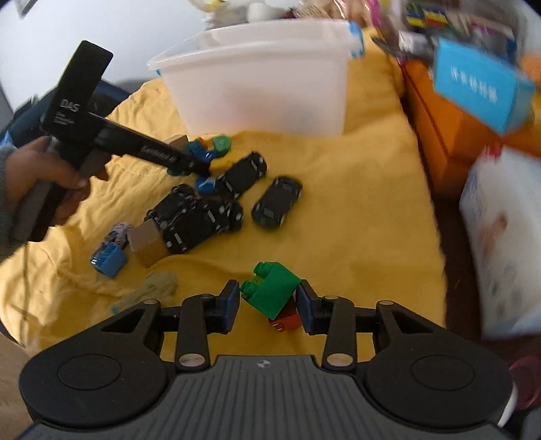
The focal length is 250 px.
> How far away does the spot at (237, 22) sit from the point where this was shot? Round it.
53 cm.
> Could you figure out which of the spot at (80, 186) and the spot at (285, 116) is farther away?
The spot at (285, 116).
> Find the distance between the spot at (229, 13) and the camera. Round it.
50 cm.
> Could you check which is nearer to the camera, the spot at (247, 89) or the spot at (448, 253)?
The spot at (448, 253).
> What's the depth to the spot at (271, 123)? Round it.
30 cm.
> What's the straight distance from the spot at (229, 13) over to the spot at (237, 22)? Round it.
4 cm.
